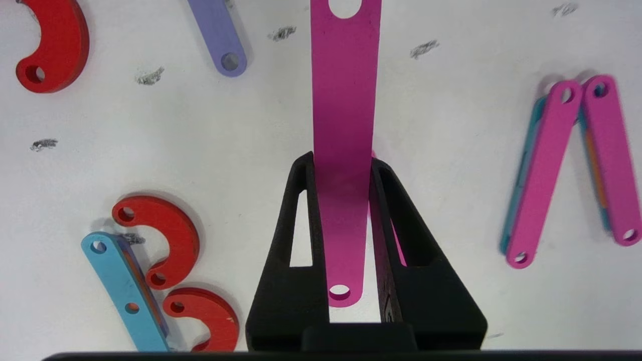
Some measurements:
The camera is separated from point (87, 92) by 19cm.
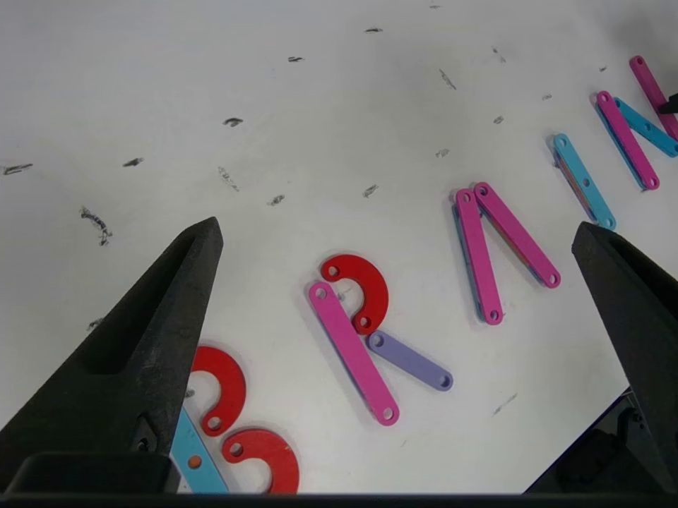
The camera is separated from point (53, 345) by 32cm.
